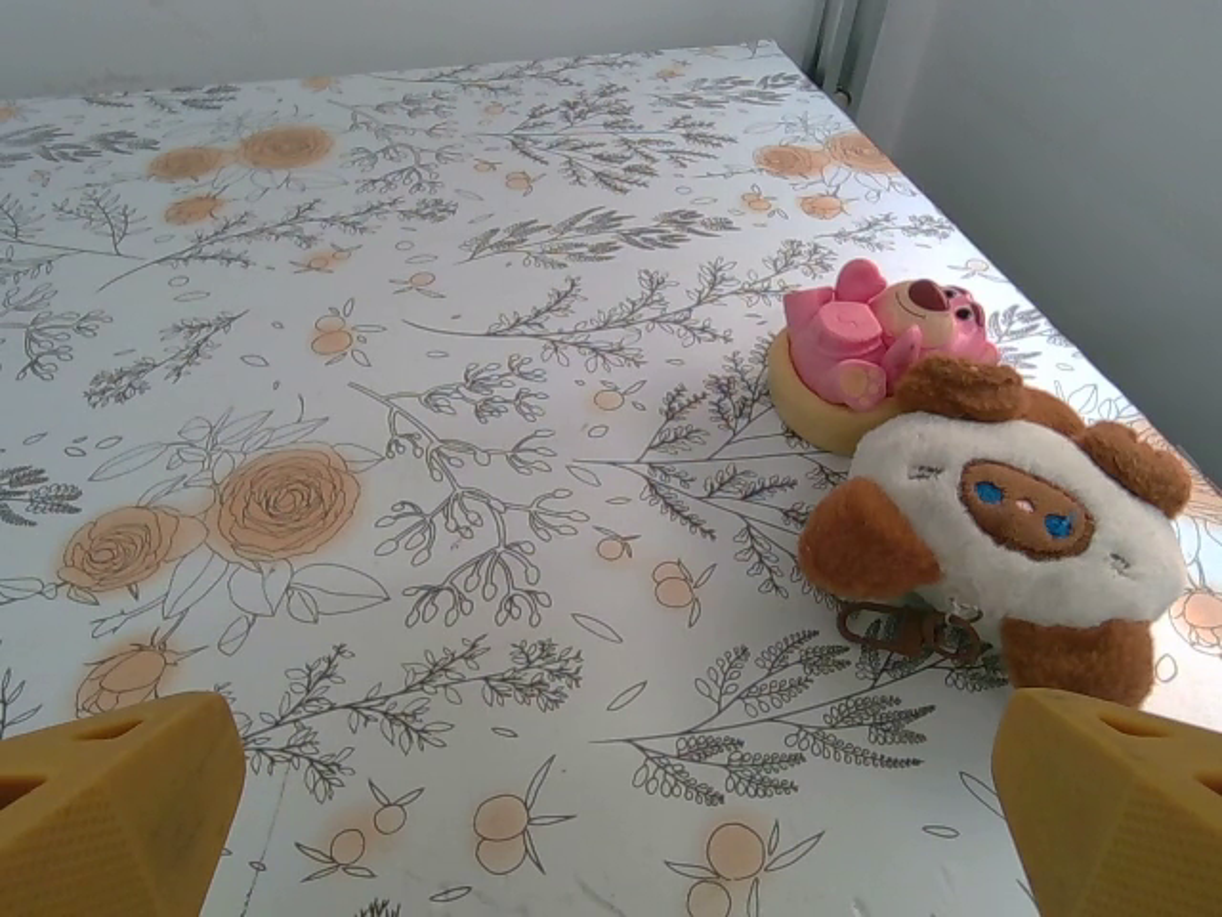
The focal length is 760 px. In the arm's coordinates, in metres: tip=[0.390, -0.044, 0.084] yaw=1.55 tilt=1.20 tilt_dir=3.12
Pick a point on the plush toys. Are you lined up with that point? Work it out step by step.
Plush toys: pixel (993, 507)
Where the gripper would land, going straight down: (612, 878)
Gap right in the picture: about 0.086 m
Gap up in the picture: about 0.067 m
Picture right, in the arm's axes = (cos(yaw), sin(yaw)) = (cos(1.55), sin(1.55)) = (0.021, 1.000)
Picture up, in the arm's axes = (-sin(yaw), cos(yaw)) = (-1.000, 0.021)
Move = gap right * picture right + gap up * picture up = 0.086 * (0.021, 1.000) + 0.067 * (-1.000, 0.021) = (-0.065, 0.087) m
Goal = tip + move = (0.390, -0.044) + (-0.065, 0.087) = (0.325, 0.043) m
Distance to move = sqrt((-0.065)^2 + 0.087^2) = 0.109 m
Lined up (within 0.02 m)? 0.109 >= 0.02, so no
